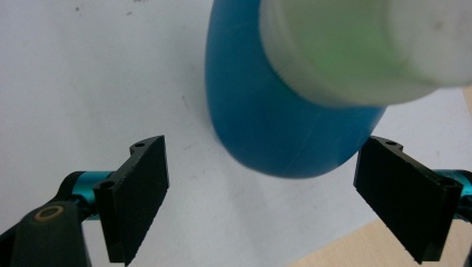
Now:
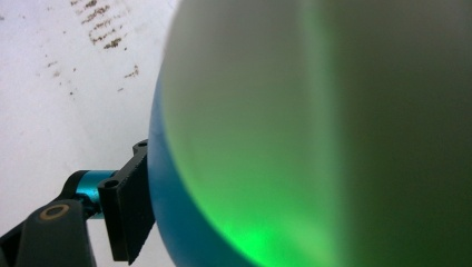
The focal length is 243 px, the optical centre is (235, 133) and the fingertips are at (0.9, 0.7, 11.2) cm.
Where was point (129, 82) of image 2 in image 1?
[139, 7]
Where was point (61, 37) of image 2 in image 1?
out of view
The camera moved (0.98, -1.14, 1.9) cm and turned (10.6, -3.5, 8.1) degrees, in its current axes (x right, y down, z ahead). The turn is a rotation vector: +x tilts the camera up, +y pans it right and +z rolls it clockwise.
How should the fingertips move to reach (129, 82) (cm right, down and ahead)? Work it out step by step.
In image 1: (139, 7)
Lens distortion: small
Without the rotation = (139, 7) rotated by (-10.6, 3.5, -8.1) degrees = (149, 74)
Disparity in x = 149 - 129 = 20 px
Pixels from centre = 149 - 235 = -86 px
Depth = (focal length * move right - pixels from centre * move ahead) / disparity = (243 * 0.98 - (-86) * 1.9) / 20 = (238.14 - (-163.4)) / 20 = 401.54 / 20 = 20.1 cm
Right of the camera = (x - centre x) * depth / focal length = (129 - 235) * 20.1 / 243 = -8.8 cm
Down from the camera = (y - centre y) * depth / focal length = (82 - 133) * 20.1 / 243 = -4.2 cm
Offset = (right, down, depth) - fingertips = (-8.8, -4.2, 20.1) - (0.9, 0.7, 11.2) = (-9.7, -4.9, 8.9) cm
Between the fingers? no
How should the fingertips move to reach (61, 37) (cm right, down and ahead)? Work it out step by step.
In image 1: out of view, so can't triangulate
Depth by eye ≈ 21.4 cm
Right of the camera ≈ -15.5 cm
Down from the camera ≈ -8.6 cm
Offset = (right, down, depth) - fingertips = (-15.5, -8.6, 21.4) - (0.9, 0.7, 11.2) = (-16.4, -9.3, 10.2) cm
Between the fingers? no
